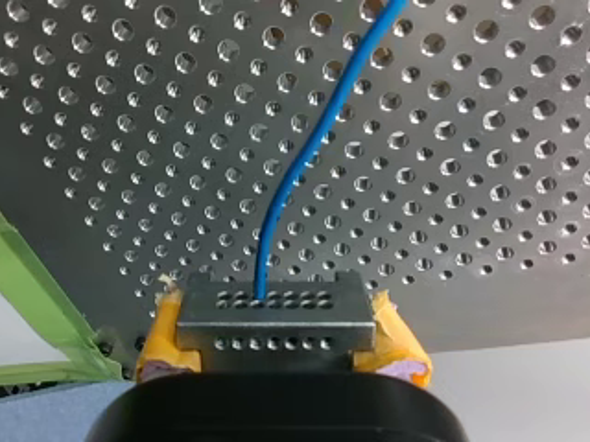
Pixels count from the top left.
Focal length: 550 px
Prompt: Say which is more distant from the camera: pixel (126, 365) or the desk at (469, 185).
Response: pixel (126, 365)

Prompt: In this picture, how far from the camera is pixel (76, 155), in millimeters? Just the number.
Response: 277

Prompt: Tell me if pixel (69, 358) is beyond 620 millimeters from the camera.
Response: No.

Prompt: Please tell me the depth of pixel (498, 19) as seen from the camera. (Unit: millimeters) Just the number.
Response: 221

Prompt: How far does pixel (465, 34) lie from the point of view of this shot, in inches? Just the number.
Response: 8.9

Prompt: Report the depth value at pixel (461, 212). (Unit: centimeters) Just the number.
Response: 28.1

